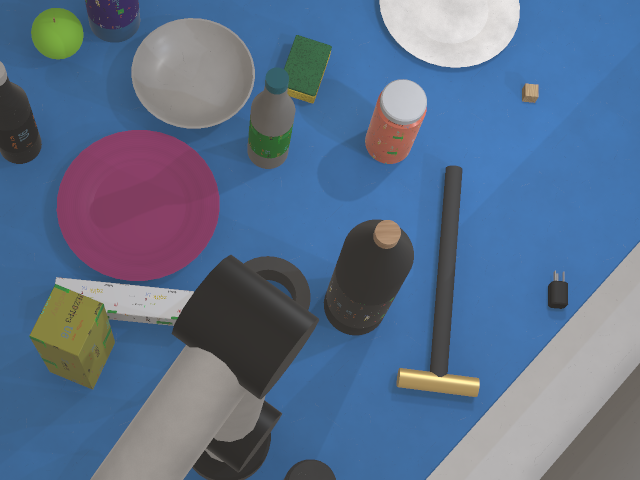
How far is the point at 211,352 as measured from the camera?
0.99 metres

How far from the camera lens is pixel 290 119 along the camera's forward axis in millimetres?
1551

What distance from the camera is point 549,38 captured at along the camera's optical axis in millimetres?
1795

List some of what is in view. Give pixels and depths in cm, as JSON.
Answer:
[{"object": "hammer", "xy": [443, 304], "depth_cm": 161.1}, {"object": "box", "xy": [132, 300], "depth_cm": 156.0}]

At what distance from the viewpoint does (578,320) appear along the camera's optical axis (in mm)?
2320

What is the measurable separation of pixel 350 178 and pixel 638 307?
916 mm

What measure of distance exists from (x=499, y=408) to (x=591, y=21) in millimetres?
801

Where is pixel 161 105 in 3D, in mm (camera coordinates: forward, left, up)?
(1684, 231, 196)

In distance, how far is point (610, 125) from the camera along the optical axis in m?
1.76

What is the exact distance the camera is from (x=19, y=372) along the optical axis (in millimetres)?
1551

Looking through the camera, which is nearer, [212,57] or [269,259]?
[269,259]

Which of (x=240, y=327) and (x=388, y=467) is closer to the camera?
(x=240, y=327)

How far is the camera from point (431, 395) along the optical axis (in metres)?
1.59

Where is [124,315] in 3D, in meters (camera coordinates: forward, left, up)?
(1.559, 0.263, -0.102)

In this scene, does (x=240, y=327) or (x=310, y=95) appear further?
(x=310, y=95)

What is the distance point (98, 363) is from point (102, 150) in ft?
1.05

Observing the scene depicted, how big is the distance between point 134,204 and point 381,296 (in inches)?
16.35

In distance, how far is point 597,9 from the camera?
1.82 metres
